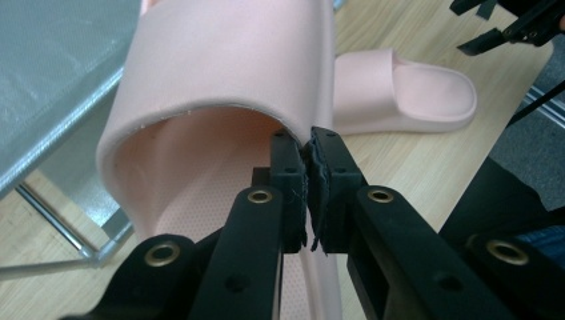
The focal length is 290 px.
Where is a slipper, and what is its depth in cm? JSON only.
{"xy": [391, 95], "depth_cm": 31.0}
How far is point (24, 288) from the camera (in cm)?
31.0
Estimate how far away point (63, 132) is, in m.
0.168
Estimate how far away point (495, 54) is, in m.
0.422
